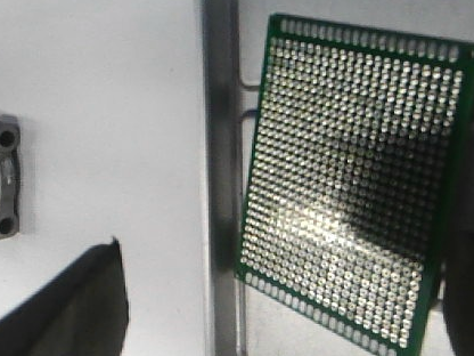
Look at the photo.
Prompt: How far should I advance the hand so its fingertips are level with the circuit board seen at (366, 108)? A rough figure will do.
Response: 4 centimetres

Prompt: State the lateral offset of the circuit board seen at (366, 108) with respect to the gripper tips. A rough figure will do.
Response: 2 centimetres right

